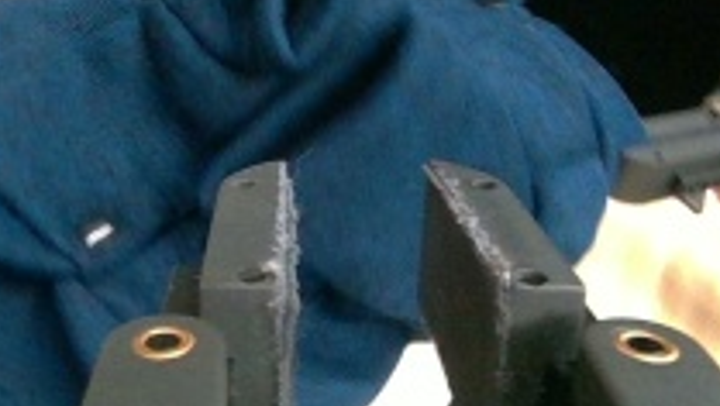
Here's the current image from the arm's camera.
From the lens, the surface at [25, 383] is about 203 millimeters away.
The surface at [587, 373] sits 69 millimeters from the camera.
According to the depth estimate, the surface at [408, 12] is 217 millimeters from the camera.
